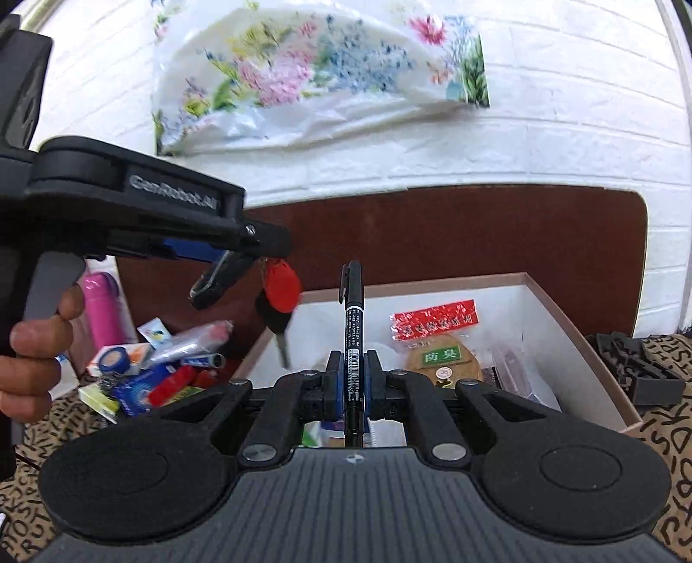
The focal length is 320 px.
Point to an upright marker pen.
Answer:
(353,312)

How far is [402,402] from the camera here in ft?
0.287

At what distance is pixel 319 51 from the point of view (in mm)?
312

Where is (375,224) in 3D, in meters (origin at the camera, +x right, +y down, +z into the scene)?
(0.024, -0.067, 0.385)

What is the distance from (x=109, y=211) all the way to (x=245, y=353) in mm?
420

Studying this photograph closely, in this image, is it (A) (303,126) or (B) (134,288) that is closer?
(A) (303,126)

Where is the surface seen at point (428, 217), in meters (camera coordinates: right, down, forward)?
(0.086, -0.074, 0.374)

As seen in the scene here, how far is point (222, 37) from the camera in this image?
29.1 cm

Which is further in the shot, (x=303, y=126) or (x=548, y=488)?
(x=303, y=126)

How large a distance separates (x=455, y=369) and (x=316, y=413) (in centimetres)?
24.8

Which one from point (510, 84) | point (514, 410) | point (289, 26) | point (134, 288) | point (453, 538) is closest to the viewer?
point (453, 538)

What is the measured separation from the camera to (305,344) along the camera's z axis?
1.364ft

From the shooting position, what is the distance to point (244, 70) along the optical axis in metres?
0.333

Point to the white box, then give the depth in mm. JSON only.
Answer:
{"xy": [541, 303], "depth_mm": 314}

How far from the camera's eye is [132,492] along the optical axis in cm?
3.6

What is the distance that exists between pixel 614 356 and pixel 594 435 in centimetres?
41.6

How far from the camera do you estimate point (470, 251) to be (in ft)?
1.236

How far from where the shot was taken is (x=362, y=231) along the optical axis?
38.9 centimetres

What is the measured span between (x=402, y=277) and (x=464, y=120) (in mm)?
220
